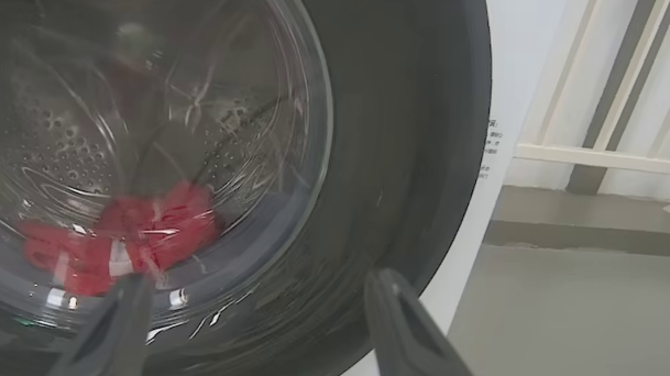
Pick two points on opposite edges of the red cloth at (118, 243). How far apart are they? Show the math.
Physical span ≈ 15.4 cm
Opposite edges: (36, 265), (215, 218)
Apparent span = √((215 - 36)² + (265 - 218)²) = 185 px
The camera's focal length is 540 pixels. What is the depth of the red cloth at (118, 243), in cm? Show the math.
Depth = focal length × physical span / apparent span = 540 × 15.4 / 185 = 45.0 cm
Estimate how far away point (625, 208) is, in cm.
155.9
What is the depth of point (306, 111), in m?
0.381
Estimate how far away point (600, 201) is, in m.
1.579
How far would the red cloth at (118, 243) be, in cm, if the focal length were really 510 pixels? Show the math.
Depth = focal length × physical span / apparent span = 510 × 15.4 / 185 = 42.5 cm
